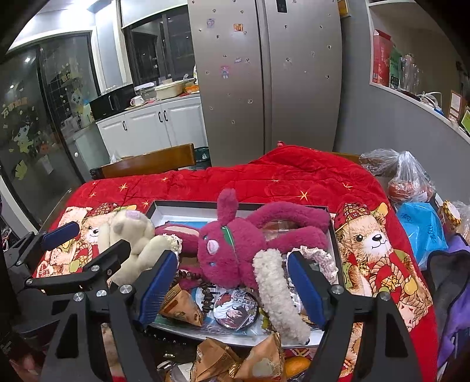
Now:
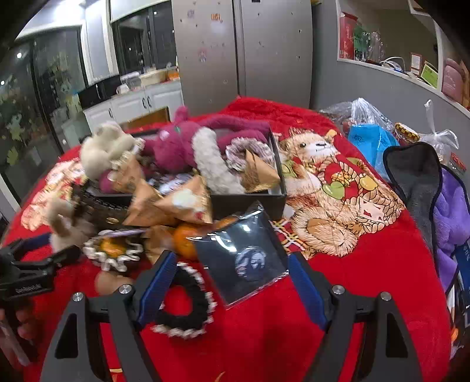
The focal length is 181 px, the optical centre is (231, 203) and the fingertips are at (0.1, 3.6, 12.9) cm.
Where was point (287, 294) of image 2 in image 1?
out of view
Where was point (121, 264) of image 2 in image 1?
out of view
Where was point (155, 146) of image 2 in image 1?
[201, 257]
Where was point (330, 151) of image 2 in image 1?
[385, 248]
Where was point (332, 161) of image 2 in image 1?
[385, 263]
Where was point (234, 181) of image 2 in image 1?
[306, 330]
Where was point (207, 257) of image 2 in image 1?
out of view
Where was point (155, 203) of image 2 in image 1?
[233, 376]
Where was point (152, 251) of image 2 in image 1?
out of view
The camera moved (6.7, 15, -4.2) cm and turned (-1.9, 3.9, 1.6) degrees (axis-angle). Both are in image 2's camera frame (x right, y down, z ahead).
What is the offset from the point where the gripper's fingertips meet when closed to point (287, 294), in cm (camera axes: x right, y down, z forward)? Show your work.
In image 1: out of view, so can't triangulate
Estimated depth ≈ 14.3 cm
Right of the camera ≈ 5.1 cm
Down from the camera ≈ 8.3 cm
Offset = (right, down, depth) - fingertips = (5.1, 8.3, 14.3) - (0.1, 3.6, 12.9) = (5.0, 4.7, 1.4) cm
Between the fingers? no
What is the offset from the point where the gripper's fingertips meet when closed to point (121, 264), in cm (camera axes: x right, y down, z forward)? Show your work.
In image 1: out of view, so can't triangulate
Estimated depth ≈ 14.1 cm
Right of the camera ≈ -10.3 cm
Down from the camera ≈ 5.7 cm
Offset = (right, down, depth) - fingertips = (-10.3, 5.7, 14.1) - (0.1, 3.6, 12.9) = (-10.4, 2.1, 1.2) cm
Between the fingers? no
